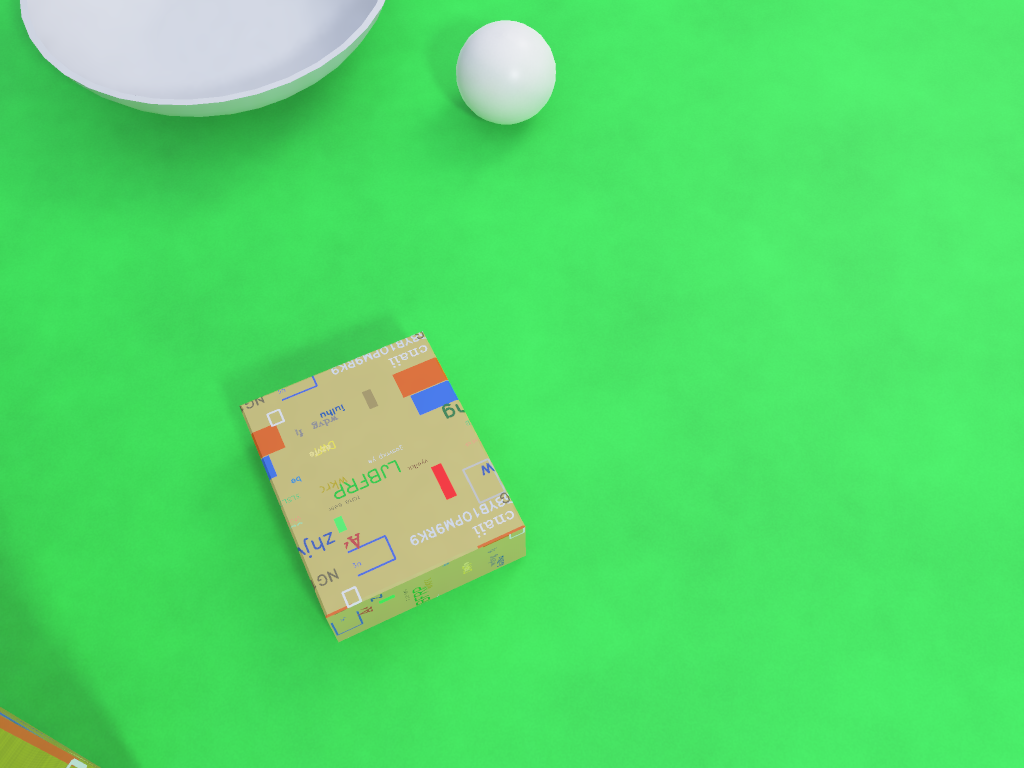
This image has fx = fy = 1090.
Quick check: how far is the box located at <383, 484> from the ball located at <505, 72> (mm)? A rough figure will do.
185 millimeters
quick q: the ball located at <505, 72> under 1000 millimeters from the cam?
Yes
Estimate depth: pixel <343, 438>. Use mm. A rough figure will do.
375 millimeters
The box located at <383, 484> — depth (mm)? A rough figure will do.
366 millimeters
